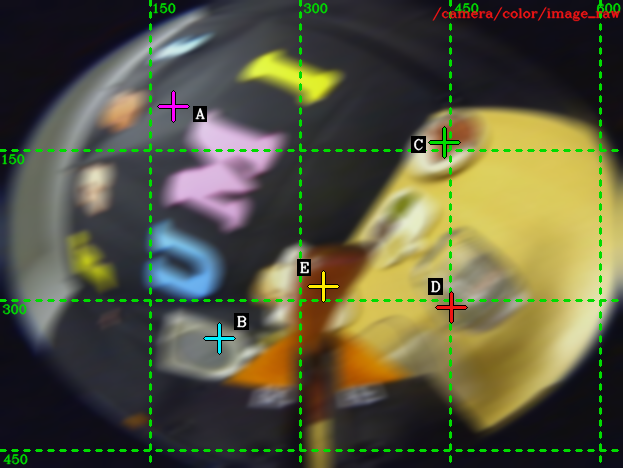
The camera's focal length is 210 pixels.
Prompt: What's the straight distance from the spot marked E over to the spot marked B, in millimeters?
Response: My estimate is 541 millimeters.

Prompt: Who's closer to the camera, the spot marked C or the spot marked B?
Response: The spot marked C, by the look of it.

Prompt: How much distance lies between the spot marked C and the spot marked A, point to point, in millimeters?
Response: Roughly 836 millimeters.

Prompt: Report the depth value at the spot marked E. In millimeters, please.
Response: 89 millimeters, roughly.

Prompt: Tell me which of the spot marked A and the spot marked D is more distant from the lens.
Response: I think the spot marked A.

